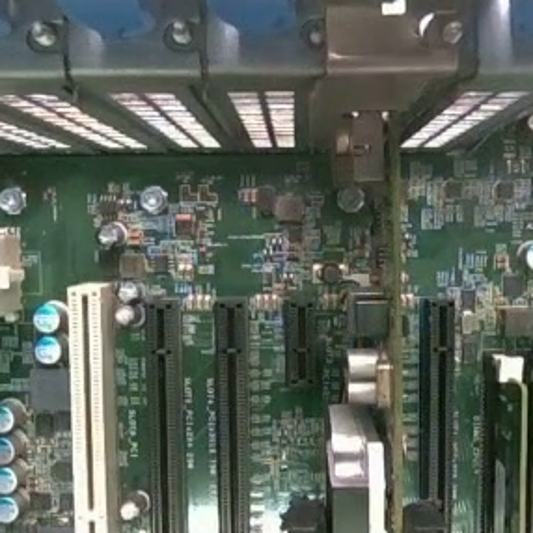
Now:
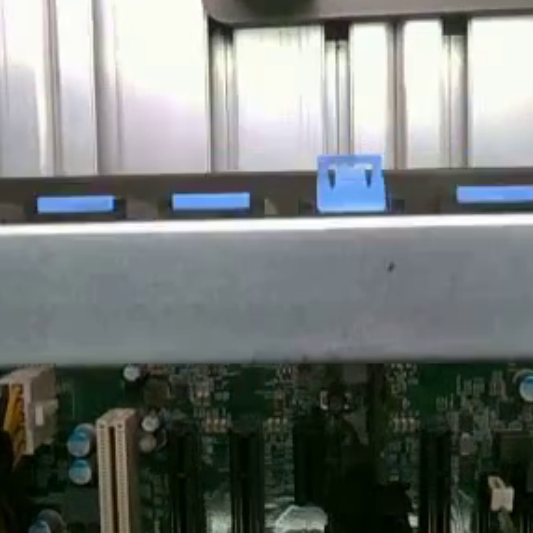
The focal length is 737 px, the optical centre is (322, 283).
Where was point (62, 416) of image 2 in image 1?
[28, 290]
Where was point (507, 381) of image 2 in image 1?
[512, 253]
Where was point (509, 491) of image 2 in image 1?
[519, 360]
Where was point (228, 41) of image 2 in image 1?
out of view
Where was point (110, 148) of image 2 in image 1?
hidden
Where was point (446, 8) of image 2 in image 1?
out of view
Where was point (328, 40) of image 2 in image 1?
out of view
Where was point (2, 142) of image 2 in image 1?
out of view
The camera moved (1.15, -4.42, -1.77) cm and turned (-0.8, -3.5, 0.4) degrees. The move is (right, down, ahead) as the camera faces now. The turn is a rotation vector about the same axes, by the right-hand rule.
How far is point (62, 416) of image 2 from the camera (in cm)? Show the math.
Same point in image 1: (28, 290)
Lens distortion: small
Corrected for the turn = (28, 290) rotated by (0.8, 3.5, -0.4) degrees = (79, 282)
Disparity in y = 282 - 416 = -134 px
Pixels from centre = 282 - 283 = -1 px
Depth = (focal length · move down - pixels from centre · move ahead) / disparity = (737 · (-4.42) - (-1) · (-1.77)) / (-134) = (-3257.54 - 1.77) / (-134) = -3259.31 / (-134) = 24.3 cm
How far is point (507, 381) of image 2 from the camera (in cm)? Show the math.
Same point in image 1: (512, 253)
Lens distortion: small
Corrected for the turn = (512, 253) rotated by (0.8, 3.5, -0.4) degrees = (561, 241)
Disparity in y = 241 - 381 = -140 px
Pixels from centre = 241 - 283 = -42 px
Depth = (focal length · move down - pixels from centre · move ahead) / disparity = (737 · (-4.42) - (-42) · (-1.77)) / (-140) = (-3257.54 - 74.34) / (-140) = -3331.88 / (-140) = 23.8 cm
